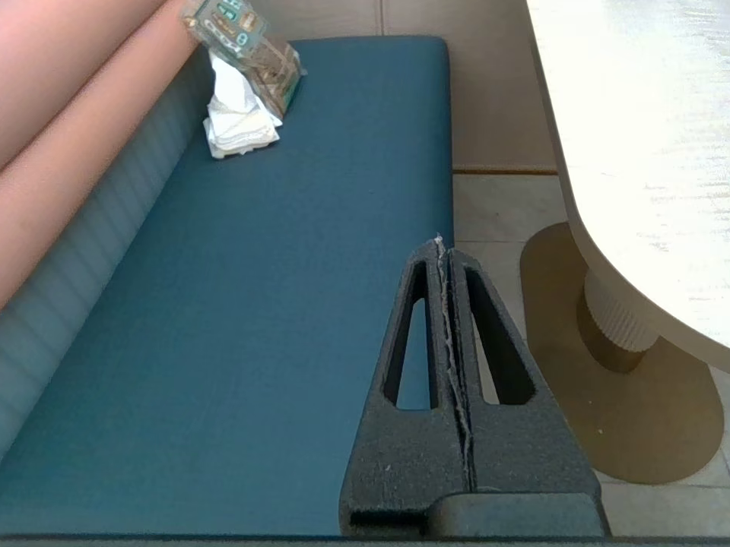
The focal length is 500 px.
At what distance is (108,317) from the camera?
0.735 metres

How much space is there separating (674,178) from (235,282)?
1.900 feet

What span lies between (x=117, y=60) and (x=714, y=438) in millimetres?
1316

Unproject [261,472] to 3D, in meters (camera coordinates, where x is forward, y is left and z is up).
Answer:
(0.554, 0.113, -0.221)

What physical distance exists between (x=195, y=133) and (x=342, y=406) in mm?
709

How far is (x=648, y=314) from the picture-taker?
309 mm

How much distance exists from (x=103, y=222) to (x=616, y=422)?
3.490 ft

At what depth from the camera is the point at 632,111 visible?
0.451 m

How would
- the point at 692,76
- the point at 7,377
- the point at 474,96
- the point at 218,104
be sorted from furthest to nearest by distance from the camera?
the point at 474,96 > the point at 218,104 > the point at 7,377 > the point at 692,76

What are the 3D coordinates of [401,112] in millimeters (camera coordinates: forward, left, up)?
(1026, -78, 330)

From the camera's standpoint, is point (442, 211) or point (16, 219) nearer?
point (16, 219)

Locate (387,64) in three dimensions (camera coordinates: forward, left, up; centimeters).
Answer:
(117.8, -5.5, 49.3)

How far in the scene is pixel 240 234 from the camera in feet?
2.694

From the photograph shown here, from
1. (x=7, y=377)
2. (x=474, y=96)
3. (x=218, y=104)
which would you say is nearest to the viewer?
(x=7, y=377)

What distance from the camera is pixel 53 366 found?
0.683 m

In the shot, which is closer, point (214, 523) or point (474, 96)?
point (214, 523)

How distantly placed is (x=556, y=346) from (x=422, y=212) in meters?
0.606

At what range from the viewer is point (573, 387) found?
1118 millimetres

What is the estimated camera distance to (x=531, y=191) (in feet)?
5.554

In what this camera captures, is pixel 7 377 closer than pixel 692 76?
No

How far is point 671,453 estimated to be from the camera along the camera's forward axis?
3.274 ft

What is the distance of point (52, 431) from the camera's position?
62.3 centimetres

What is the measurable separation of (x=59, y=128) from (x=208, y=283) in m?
0.271
